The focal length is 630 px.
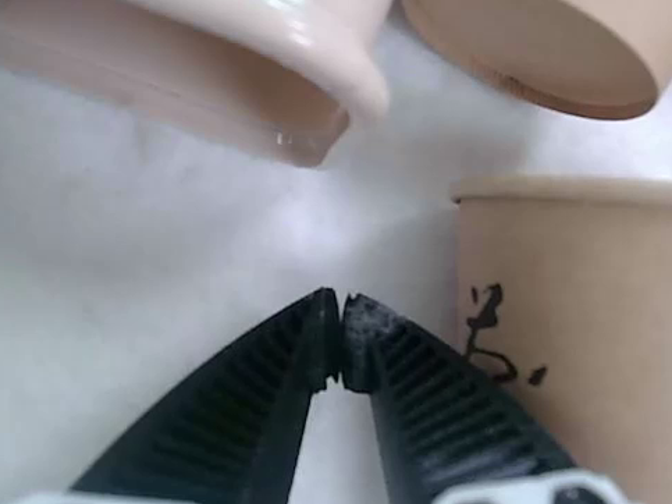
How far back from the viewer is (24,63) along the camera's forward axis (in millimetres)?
135

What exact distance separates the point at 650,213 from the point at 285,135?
0.078 m

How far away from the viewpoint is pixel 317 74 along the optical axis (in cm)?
8.5

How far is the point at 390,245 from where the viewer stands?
5.67 inches

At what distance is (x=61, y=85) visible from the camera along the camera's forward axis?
136 mm

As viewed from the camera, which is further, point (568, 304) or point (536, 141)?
point (536, 141)

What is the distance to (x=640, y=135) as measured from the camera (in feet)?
0.487

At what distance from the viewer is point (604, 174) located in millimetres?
149

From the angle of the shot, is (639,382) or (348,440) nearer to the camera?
(639,382)

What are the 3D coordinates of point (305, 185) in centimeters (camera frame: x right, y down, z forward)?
(-0.7, -1.5, 14.2)

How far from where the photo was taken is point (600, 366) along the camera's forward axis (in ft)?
0.314

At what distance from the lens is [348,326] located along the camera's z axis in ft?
0.404

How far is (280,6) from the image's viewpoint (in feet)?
0.258

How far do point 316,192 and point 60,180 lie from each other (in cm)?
5.4

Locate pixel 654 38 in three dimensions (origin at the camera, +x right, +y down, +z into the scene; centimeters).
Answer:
(5.5, -3.7, 10.5)

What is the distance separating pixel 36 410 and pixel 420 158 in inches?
3.87

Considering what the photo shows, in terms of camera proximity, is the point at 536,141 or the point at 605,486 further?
the point at 536,141

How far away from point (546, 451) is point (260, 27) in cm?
7.0

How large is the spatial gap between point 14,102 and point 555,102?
0.388ft

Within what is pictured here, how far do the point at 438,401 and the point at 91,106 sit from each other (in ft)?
0.312

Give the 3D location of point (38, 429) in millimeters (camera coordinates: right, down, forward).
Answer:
(-61, 37, 137)
